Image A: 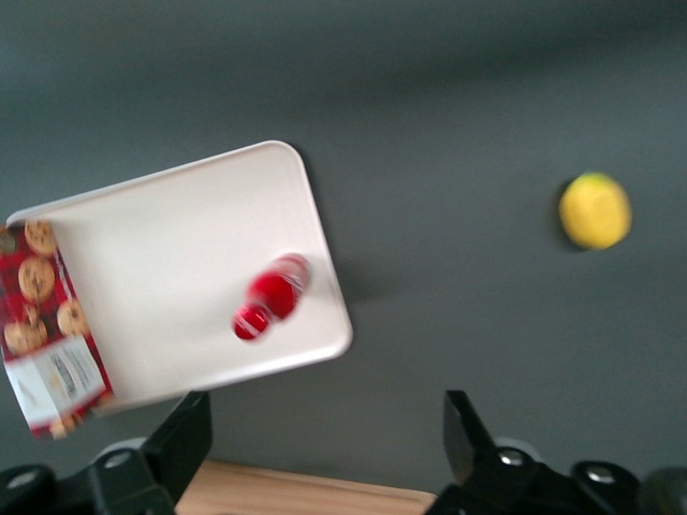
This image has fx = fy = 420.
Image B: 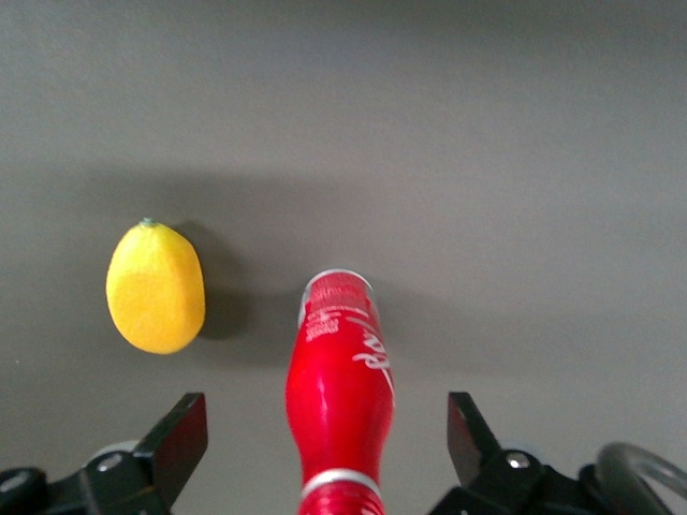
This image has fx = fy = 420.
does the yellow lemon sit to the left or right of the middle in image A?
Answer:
right
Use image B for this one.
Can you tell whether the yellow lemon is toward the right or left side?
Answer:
left
